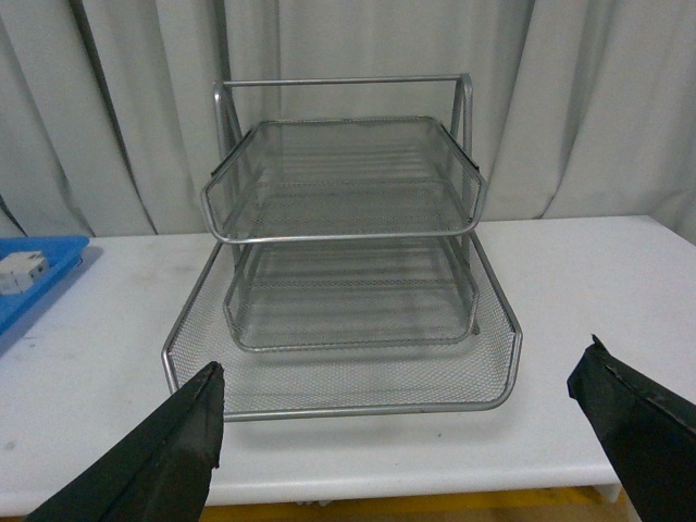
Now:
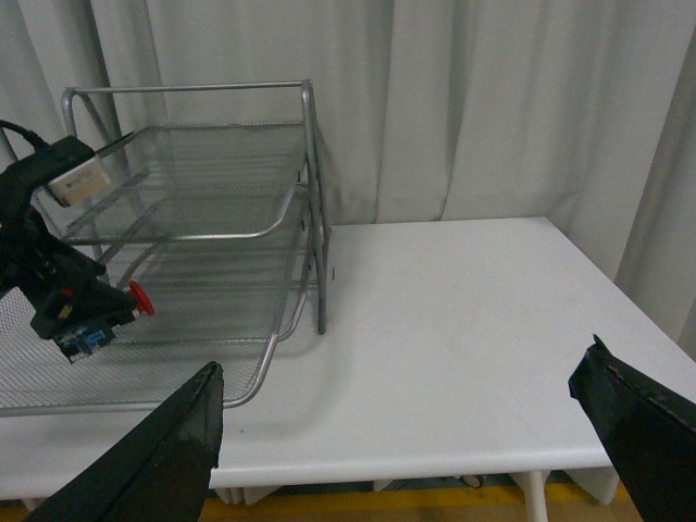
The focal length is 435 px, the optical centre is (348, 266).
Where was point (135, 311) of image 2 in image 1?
moved
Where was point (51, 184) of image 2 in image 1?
moved
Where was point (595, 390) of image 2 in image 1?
on the gripper
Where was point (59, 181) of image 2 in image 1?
moved
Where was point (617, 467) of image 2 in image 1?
on the gripper
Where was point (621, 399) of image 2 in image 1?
on the gripper
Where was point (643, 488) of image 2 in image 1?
on the gripper
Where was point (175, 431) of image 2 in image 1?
on the gripper
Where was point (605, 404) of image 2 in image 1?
on the gripper
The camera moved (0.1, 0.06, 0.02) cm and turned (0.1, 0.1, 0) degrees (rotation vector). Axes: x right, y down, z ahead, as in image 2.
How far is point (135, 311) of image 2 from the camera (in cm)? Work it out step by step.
Match in image 1: it moved, so can't triangulate
Estimated depth ≈ 37.2 cm
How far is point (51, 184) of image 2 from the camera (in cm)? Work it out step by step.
Match in image 1: it moved, so can't triangulate
Estimated depth ≈ 29.6 cm
